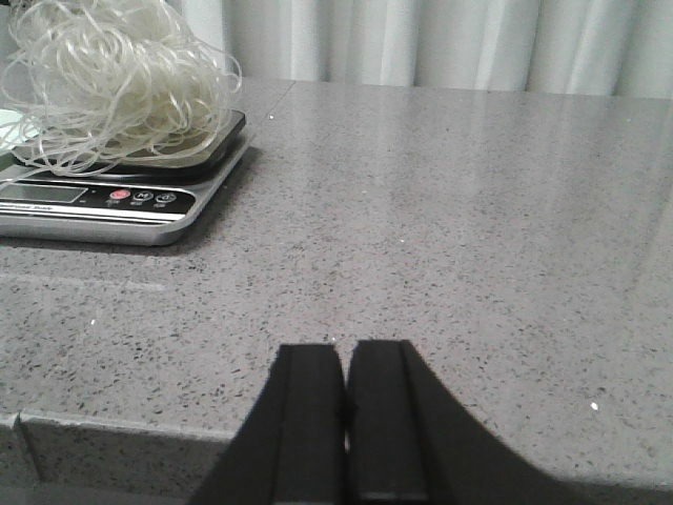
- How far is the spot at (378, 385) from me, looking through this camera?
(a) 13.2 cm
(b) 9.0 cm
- b
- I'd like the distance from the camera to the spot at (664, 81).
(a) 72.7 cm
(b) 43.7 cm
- a
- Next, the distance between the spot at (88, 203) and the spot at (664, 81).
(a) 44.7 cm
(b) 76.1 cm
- b
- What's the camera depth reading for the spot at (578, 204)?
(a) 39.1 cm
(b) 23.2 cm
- a
